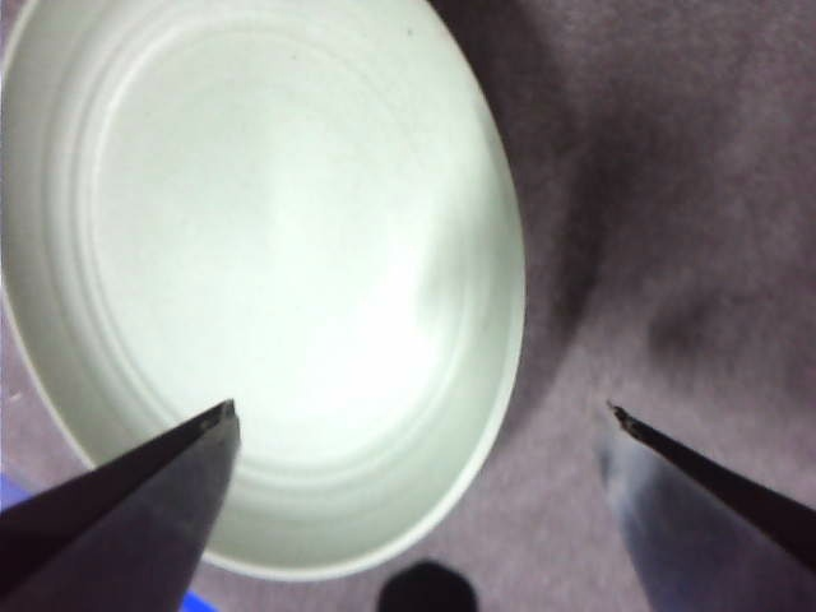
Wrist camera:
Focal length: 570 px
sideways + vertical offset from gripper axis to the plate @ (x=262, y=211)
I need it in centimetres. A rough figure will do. Shift 5 centimetres to the left and 3 centimetres up.
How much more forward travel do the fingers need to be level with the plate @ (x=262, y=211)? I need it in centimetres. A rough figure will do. Approximately 7 centimetres.
